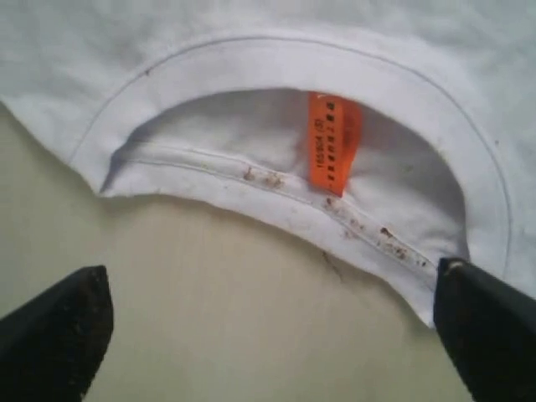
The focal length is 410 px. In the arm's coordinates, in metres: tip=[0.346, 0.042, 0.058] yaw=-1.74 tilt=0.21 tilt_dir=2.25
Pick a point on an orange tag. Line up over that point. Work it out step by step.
Orange tag: at (334, 142)
Going straight down, the gripper lands at: (293, 168)
Gap right in the picture: about 0.016 m
Gap up in the picture: about 0.020 m
Picture right, in the arm's axes = (cos(yaw), sin(yaw)) = (cos(-1.74), sin(-1.74)) = (-0.168, -0.986)
Picture up, in the arm's axes = (-sin(yaw), cos(yaw)) = (0.986, -0.168)
Move = gap right * picture right + gap up * picture up = 0.016 * (-0.168, -0.986) + 0.020 * (0.986, -0.168) = (0.017, -0.019) m
New position = tip + move = (0.346, 0.042) + (0.017, -0.019) = (0.363, 0.023) m
Length of the move = sqrt(0.017^2 + (-0.019)^2) = 0.025 m
Lined up already (within 0.02 m)? 0.025 >= 0.02, so no
